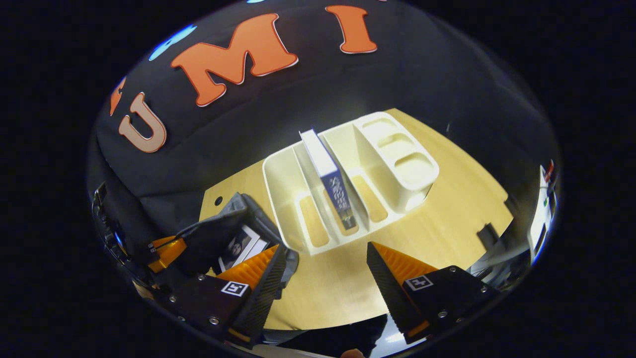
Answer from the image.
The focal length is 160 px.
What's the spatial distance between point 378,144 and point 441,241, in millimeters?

They're about 308 millimeters apart.

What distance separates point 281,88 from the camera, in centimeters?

About 43.3 centimeters from the camera.

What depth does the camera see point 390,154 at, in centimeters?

The camera is 31.0 centimeters from point 390,154.

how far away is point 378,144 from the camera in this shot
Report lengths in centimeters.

Its depth is about 32.8 centimeters.

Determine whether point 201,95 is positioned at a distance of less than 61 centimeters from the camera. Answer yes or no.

Yes.

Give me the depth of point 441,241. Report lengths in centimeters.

About 27.5 centimeters from the camera.

